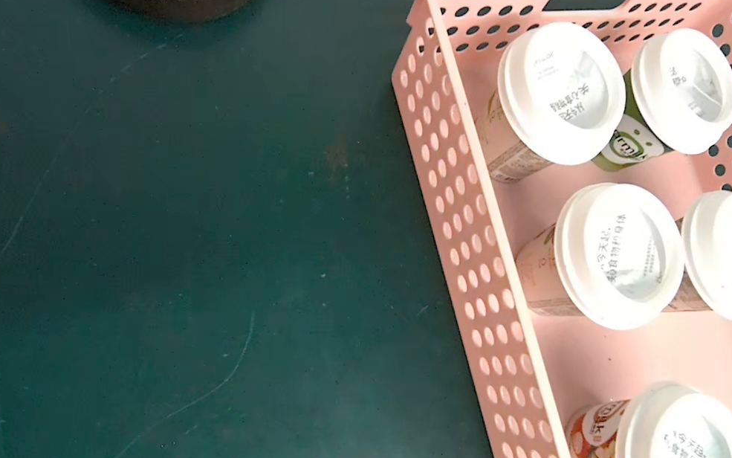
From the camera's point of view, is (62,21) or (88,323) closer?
(88,323)

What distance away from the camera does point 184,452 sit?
9.36 inches

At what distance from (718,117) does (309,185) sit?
0.244m

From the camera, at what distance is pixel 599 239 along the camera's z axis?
24.8 centimetres

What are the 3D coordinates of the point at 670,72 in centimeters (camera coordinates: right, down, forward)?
(17.9, -8.5, 28.0)

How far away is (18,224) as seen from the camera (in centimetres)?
24.9

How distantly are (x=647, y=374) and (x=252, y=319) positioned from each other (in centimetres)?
25.5

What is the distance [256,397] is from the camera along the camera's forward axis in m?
0.252

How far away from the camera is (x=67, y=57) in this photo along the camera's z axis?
0.275m

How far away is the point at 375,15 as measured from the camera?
329mm

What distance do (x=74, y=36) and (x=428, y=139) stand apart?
0.186 m

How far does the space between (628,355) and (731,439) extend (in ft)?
0.291

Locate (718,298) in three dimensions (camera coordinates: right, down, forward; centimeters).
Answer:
(19.7, 3.6, 25.4)

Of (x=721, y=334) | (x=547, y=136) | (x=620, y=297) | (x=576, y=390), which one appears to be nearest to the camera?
(x=620, y=297)

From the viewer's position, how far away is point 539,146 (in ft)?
0.827

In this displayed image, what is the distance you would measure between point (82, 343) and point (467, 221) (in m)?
0.188

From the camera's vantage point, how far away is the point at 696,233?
262 mm

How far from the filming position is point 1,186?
0.824 ft

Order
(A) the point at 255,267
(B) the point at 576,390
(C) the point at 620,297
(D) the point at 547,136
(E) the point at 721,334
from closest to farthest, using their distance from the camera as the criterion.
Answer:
(C) the point at 620,297, (D) the point at 547,136, (A) the point at 255,267, (B) the point at 576,390, (E) the point at 721,334

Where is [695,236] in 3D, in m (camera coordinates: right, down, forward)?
(0.186, 0.004, 0.261)

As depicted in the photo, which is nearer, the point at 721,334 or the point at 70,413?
the point at 70,413

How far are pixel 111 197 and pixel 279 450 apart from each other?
0.142m

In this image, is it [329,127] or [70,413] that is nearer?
[70,413]
